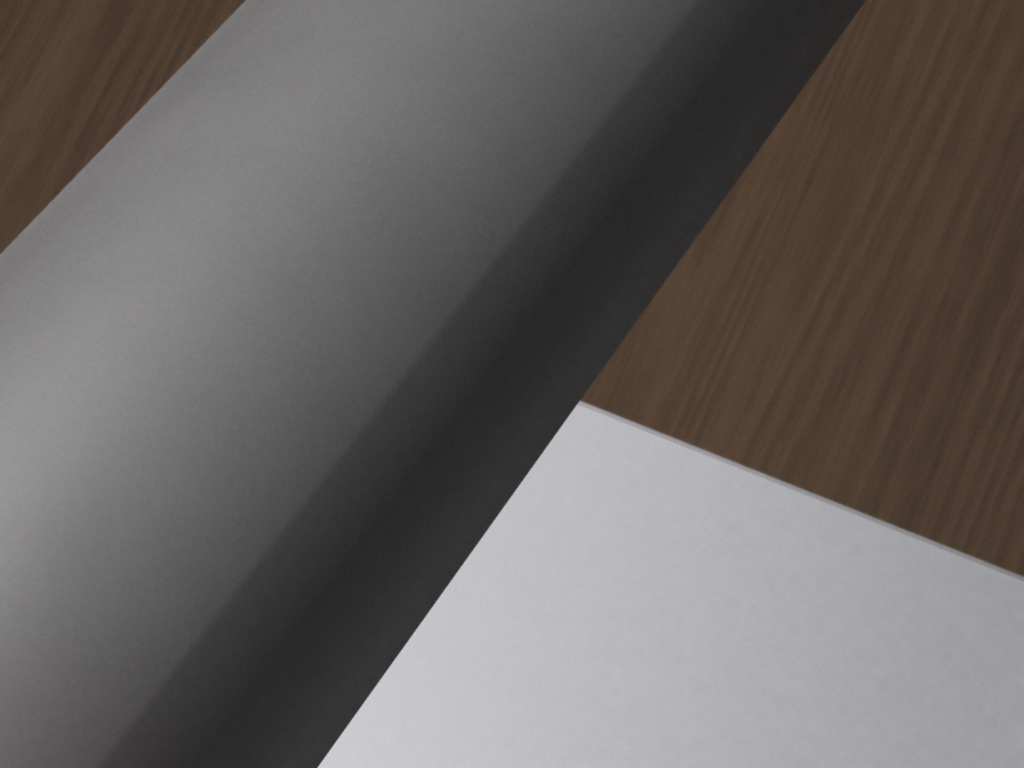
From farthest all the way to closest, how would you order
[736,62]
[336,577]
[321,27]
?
1. [736,62]
2. [321,27]
3. [336,577]

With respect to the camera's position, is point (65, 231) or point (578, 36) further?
point (578, 36)

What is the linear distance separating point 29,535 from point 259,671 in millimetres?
32

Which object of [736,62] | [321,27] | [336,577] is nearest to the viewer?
[336,577]

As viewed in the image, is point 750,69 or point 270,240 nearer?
point 270,240

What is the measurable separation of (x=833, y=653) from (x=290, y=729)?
0.52 metres

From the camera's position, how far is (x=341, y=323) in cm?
35.7

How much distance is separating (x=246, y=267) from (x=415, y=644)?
497mm

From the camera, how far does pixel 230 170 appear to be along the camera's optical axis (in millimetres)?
367

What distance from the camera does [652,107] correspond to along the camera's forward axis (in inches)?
15.90

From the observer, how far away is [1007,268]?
1.88 meters

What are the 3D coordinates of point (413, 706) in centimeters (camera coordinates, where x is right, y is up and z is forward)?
(-2.8, -9.3, 83.9)

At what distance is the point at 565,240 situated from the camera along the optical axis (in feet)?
1.27

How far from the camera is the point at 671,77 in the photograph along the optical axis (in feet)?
1.34

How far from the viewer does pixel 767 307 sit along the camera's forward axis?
1865mm

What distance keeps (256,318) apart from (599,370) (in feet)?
0.22

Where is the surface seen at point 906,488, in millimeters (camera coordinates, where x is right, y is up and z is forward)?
(247, -65, 1824)

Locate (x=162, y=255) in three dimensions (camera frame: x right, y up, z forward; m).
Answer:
(-0.043, 0.016, 0.355)

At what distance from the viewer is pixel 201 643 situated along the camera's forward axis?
12.95 inches

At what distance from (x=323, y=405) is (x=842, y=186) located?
5.141 ft

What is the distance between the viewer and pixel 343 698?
0.35 metres

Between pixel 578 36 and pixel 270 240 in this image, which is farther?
pixel 578 36

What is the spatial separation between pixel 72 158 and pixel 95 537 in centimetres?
159.9
